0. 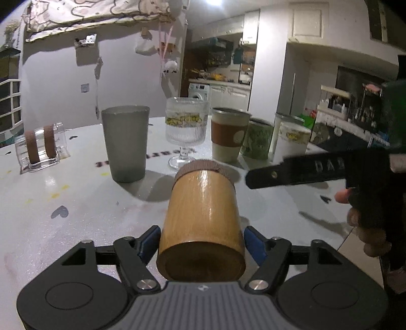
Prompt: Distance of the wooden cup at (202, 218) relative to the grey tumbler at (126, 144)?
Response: Approx. 7.6 inches

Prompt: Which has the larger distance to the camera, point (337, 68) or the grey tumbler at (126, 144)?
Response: Point (337, 68)

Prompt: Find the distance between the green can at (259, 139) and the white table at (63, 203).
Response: Approx. 15.7 inches

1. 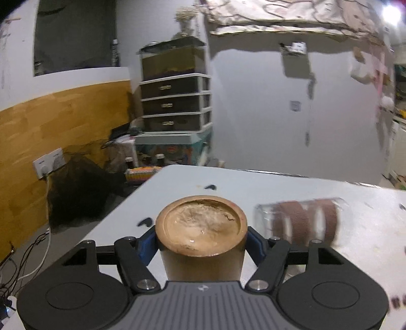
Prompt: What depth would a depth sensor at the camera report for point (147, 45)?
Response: Approx. 30.6 inches

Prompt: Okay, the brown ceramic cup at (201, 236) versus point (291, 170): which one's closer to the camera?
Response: The brown ceramic cup at (201, 236)

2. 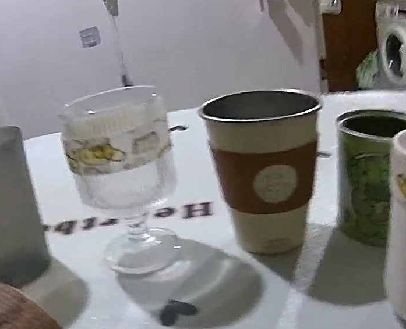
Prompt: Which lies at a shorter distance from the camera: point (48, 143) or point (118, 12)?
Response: Point (48, 143)

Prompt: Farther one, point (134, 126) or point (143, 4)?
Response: Point (143, 4)

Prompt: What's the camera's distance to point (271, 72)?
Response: Approx. 51.1 inches

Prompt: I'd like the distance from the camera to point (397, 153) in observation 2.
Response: Approx. 7.7 inches

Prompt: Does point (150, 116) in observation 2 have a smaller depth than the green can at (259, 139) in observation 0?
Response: Yes

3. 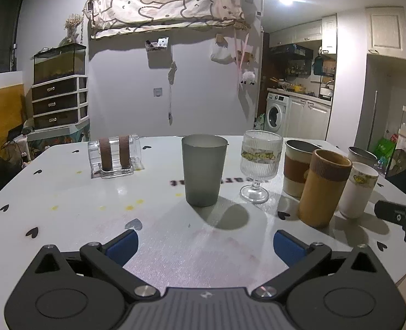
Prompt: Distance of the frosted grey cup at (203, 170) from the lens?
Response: Approx. 12.9 inches

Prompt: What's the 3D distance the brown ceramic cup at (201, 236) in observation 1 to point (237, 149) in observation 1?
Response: Approx. 40.7 inches

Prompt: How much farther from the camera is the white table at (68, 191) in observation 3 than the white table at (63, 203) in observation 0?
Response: 6.1 inches

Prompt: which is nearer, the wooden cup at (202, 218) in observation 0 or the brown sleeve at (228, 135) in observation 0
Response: The wooden cup

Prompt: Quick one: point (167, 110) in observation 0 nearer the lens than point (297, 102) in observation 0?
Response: Yes

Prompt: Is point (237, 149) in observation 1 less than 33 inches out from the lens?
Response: No

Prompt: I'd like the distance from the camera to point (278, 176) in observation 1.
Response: Approx. 17.8 inches

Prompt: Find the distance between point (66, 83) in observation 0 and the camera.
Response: Approx. 32.6 inches

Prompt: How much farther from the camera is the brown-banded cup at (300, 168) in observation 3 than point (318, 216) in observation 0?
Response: 4.2 inches

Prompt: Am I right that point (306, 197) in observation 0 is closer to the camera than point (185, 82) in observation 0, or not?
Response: Yes

